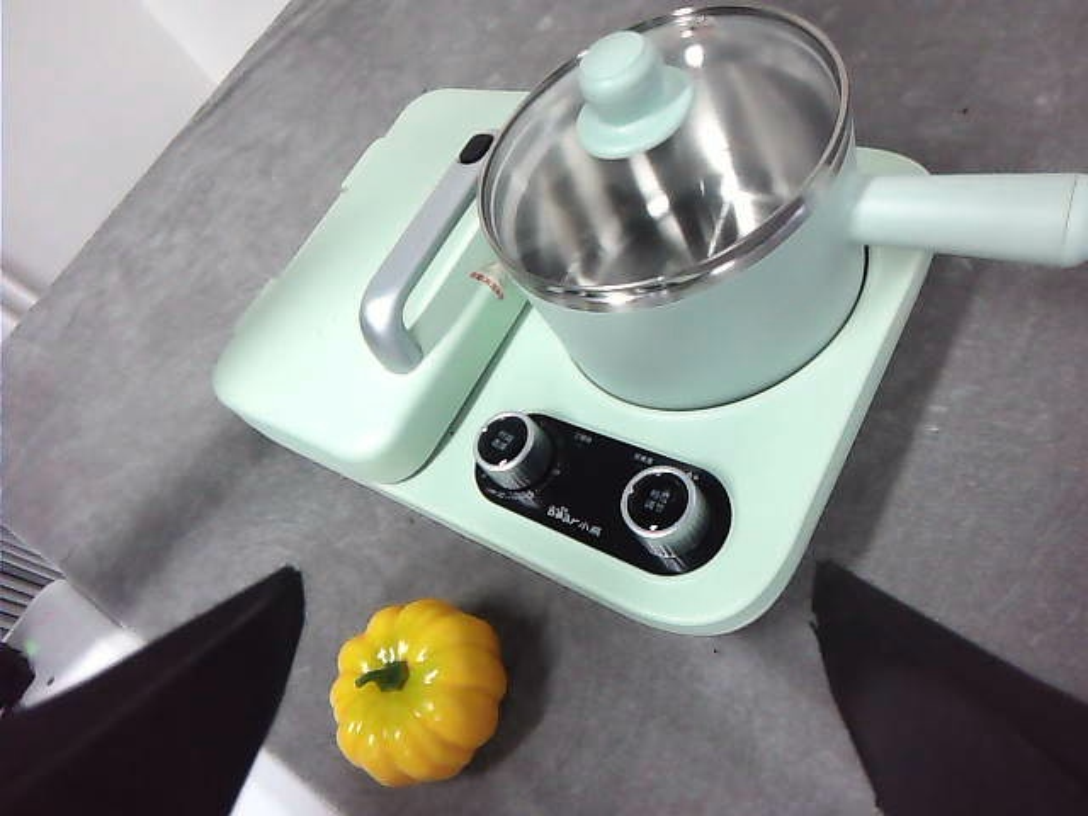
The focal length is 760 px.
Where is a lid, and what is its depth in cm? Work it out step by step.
Location: (674, 152)
Edges: (489, 239), (843, 72)
Size in pixels = √((843 − 489)² + (239 − 72)²) = 391 px
Physical size ≈ 15.4 cm
Distance = focal length × physical size ÷ size in pixels = 760 × 15.4 ÷ 391 = 29.9 cm
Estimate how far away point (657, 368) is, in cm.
32.6
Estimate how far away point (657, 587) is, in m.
0.315
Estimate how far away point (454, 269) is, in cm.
39.9
